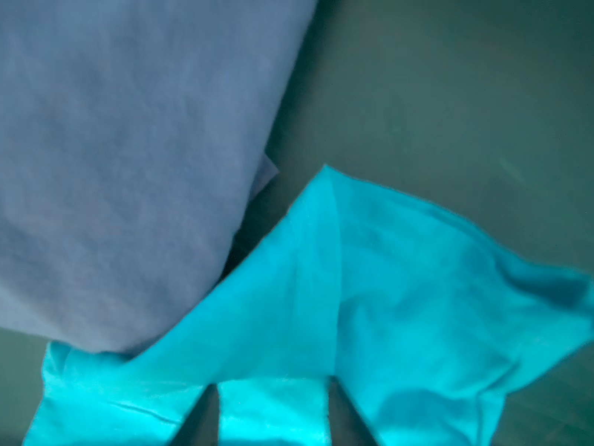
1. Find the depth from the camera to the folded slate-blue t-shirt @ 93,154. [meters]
0.065 m.
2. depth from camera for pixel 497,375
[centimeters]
10.1 cm.
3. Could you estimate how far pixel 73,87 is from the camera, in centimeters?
6.2 cm.
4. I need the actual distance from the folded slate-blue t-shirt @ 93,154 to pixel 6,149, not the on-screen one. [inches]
0.8 in.
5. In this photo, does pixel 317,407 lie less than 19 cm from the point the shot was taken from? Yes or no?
Yes.
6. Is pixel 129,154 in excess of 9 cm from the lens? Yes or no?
No.
